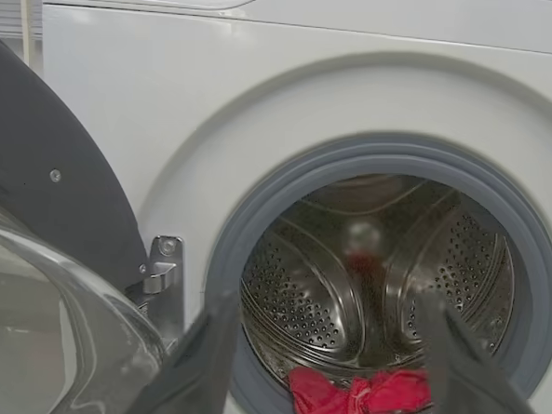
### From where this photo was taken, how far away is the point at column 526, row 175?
36.9 cm

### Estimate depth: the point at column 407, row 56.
35.8 cm

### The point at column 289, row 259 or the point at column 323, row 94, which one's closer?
the point at column 323, row 94

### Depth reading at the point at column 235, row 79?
37.6 cm

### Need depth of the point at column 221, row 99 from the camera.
37.9 cm

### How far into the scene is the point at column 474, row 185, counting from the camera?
37.3 cm

